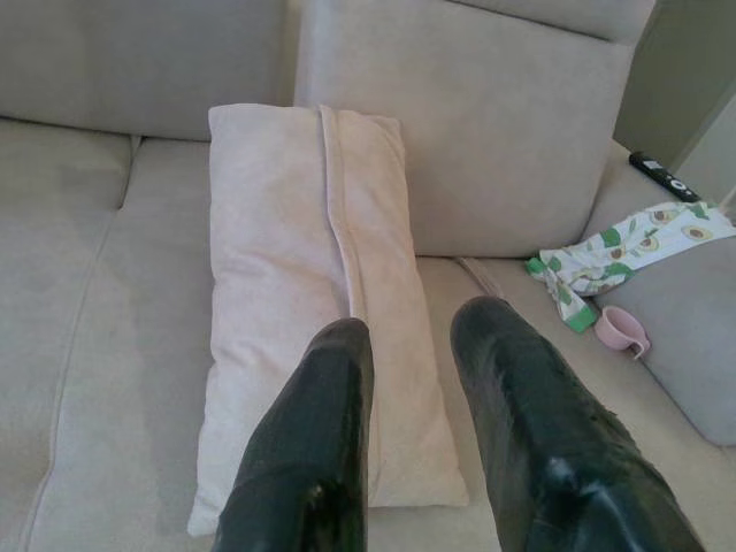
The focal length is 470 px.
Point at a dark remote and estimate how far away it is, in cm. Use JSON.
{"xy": [666, 175], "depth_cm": 92.2}
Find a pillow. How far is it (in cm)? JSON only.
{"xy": [312, 277], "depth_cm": 49.7}
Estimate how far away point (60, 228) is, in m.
0.685
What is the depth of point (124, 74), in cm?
87.0
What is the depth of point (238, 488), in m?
0.063
